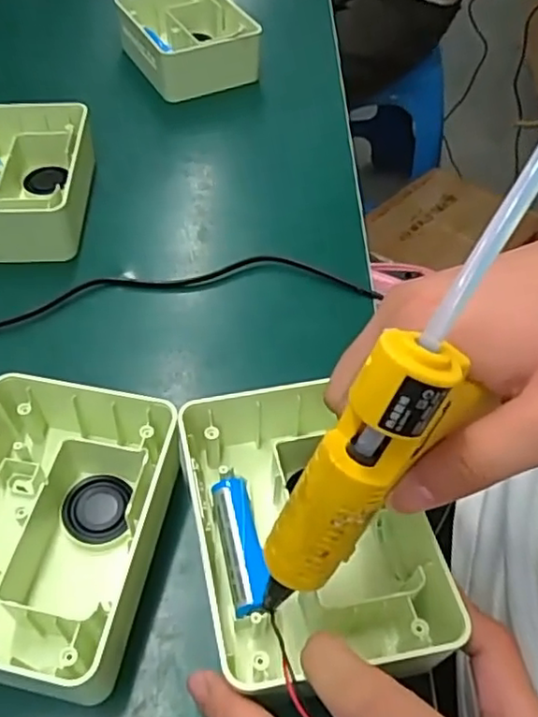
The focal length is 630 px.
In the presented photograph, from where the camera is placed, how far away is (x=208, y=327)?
425mm

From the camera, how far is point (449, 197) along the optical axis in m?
1.267

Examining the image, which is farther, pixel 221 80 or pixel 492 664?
pixel 221 80

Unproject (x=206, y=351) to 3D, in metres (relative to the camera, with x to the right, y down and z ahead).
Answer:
(-0.042, -0.005, 0.413)

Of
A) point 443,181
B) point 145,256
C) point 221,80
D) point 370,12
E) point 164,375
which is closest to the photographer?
point 164,375

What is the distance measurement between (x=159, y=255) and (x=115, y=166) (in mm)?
129

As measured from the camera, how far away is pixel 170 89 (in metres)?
0.595

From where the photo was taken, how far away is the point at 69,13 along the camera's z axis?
0.826 metres

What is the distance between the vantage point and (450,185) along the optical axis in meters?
1.288

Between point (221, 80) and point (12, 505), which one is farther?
point (221, 80)

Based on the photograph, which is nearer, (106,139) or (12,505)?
(12,505)

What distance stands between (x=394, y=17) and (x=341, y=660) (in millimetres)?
1117

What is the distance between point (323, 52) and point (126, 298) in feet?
1.359

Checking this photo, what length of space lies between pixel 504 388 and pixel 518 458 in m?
0.026

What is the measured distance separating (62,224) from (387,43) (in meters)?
0.871

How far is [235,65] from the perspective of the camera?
1.994ft

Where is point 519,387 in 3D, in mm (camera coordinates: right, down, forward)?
(93, 11, 244)

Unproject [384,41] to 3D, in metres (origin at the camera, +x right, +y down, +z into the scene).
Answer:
(0.192, -0.539, 1.095)

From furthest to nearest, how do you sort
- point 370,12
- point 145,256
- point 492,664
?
point 370,12 > point 145,256 > point 492,664

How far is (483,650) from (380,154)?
5.519 feet

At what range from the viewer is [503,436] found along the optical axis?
240 mm

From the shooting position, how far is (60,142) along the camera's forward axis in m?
0.505

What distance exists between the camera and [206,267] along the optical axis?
0.456 meters
